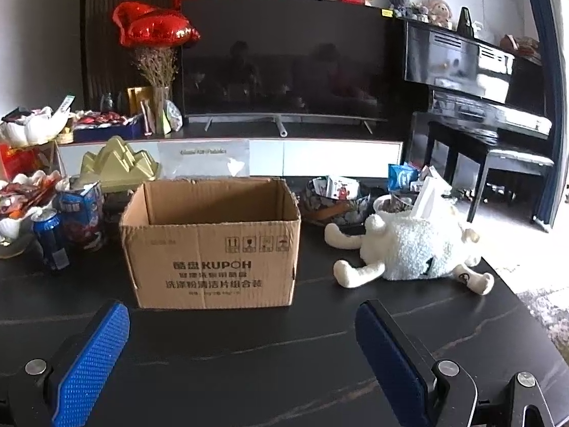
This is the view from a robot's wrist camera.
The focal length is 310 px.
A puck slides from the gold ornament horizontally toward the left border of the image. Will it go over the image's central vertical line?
No.
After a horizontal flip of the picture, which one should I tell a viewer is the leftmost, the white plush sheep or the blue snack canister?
The white plush sheep.
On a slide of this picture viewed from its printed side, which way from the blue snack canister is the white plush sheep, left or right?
Right.
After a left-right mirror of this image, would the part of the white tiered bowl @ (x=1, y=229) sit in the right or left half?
Right.
